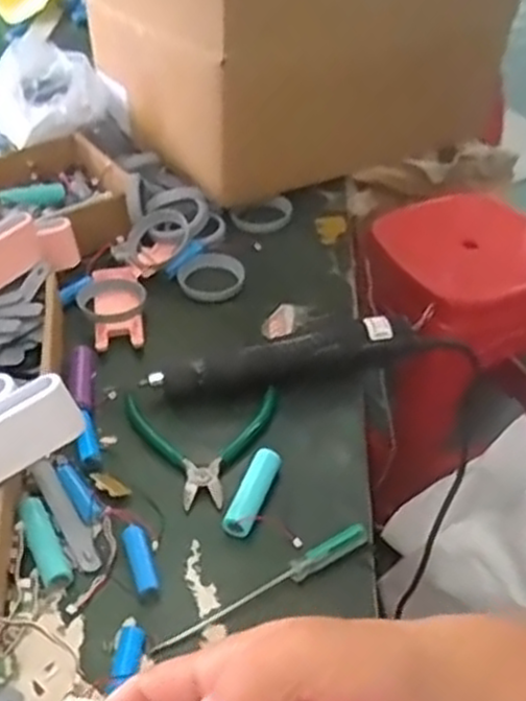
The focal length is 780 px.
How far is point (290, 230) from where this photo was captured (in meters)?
0.78

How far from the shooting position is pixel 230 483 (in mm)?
541

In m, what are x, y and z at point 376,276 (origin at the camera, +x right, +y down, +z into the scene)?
(0.187, -0.119, 1.358)

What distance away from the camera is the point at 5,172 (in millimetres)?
796

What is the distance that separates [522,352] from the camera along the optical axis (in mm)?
1517

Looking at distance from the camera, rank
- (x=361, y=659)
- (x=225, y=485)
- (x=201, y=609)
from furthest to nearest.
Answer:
(x=225, y=485) → (x=201, y=609) → (x=361, y=659)

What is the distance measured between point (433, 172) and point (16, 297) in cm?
116.6

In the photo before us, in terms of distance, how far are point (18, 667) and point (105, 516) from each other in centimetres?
11.6

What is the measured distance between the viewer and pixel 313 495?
531 mm

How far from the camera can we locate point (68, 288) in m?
0.70

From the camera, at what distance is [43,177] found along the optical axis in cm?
79.7

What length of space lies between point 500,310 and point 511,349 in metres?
0.14

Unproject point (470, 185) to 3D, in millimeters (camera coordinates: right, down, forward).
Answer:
(412, -323, 1670)

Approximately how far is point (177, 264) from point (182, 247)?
0.77 inches

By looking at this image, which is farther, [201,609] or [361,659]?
[201,609]

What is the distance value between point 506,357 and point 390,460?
0.31 metres

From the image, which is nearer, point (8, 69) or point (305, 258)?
point (305, 258)

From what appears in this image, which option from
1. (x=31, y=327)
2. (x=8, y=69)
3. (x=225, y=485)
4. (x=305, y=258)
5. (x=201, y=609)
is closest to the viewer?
(x=201, y=609)

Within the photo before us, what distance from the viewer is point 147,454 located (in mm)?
559

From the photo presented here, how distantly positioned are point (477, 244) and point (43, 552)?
105.8 cm

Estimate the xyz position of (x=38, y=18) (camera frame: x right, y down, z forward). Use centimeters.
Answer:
(-33.1, -48.0, 119.0)

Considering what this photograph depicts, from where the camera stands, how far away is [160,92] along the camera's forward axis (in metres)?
0.81

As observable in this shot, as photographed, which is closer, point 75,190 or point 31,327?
point 31,327
